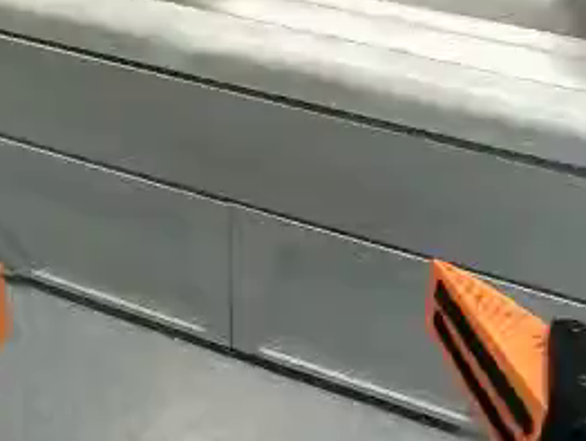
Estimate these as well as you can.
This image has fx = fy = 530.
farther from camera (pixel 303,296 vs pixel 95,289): Pixel 95,289.
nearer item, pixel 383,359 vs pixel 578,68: Pixel 578,68.
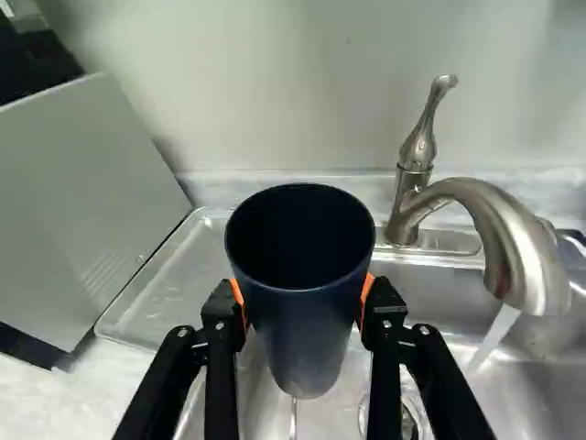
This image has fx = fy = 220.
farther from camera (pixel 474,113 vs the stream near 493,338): Pixel 474,113.
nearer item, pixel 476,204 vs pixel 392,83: Pixel 476,204.
